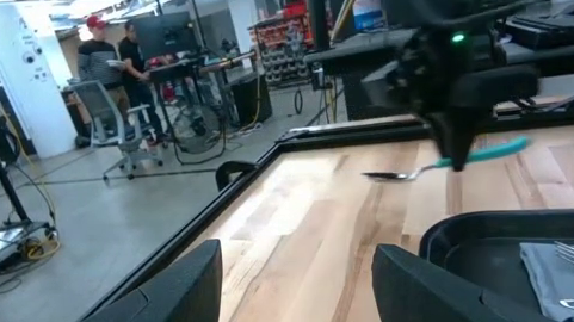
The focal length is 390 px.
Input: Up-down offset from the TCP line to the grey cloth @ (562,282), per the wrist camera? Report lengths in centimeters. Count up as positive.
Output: -11.6
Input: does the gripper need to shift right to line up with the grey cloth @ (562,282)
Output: Yep.
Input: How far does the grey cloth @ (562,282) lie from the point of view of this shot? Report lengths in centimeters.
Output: 30.0
